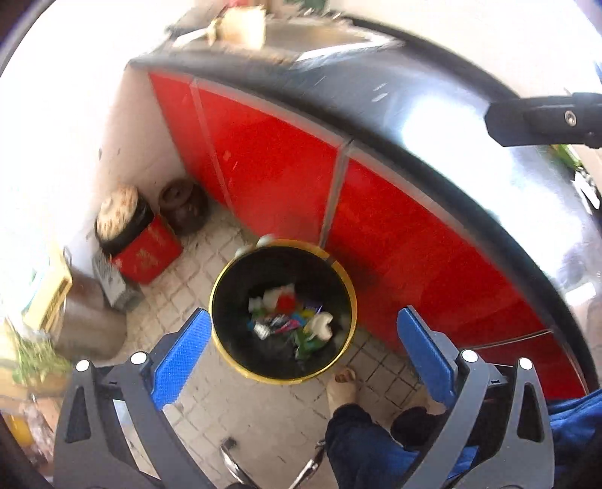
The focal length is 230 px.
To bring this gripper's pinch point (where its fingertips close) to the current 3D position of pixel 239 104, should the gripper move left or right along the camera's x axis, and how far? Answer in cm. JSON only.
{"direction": "left", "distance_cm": 10.0}

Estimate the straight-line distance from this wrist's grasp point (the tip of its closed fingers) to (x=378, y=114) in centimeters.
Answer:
17.6

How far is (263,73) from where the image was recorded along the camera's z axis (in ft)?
0.715

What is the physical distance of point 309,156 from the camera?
0.311 m

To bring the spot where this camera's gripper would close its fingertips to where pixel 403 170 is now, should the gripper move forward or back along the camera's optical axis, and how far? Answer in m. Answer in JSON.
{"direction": "forward", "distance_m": 0.053}

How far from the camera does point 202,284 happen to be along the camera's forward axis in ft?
2.843

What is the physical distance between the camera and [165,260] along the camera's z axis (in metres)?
0.844

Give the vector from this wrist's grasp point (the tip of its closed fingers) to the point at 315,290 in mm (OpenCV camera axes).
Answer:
(32, 72, 405)

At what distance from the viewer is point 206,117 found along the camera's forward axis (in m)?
0.434

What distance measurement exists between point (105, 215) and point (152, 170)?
0.949ft

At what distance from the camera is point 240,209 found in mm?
739

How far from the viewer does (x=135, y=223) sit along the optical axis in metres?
0.641

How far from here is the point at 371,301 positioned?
52.0 cm

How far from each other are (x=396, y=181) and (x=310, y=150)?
129 mm

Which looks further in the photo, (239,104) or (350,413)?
(350,413)

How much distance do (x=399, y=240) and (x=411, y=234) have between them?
0.090ft

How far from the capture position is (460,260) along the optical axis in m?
0.231

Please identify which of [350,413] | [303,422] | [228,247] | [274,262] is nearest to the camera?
[274,262]

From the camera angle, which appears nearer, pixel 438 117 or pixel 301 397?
pixel 438 117

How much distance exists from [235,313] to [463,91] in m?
0.618

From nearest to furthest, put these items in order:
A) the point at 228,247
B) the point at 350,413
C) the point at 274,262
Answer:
1. the point at 274,262
2. the point at 350,413
3. the point at 228,247

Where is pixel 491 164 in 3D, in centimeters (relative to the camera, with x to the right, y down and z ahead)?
(19.4, -8.2, 16.6)

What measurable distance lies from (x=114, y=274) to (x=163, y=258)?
9.27 inches

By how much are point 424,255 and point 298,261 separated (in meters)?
0.244

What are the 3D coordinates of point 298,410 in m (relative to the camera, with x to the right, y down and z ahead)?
(-0.012, 0.581, 0.661)

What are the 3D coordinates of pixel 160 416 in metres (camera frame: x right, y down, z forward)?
(-0.040, 0.049, 0.042)

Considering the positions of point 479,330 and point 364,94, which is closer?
point 364,94
